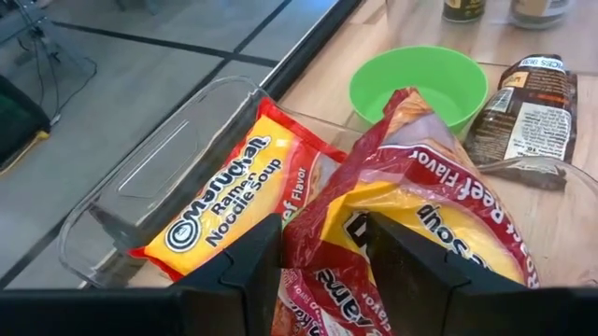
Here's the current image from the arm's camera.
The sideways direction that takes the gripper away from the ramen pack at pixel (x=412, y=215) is left.
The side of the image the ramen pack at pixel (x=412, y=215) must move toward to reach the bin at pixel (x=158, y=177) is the left.
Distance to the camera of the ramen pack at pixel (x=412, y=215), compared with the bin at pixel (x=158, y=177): closer.
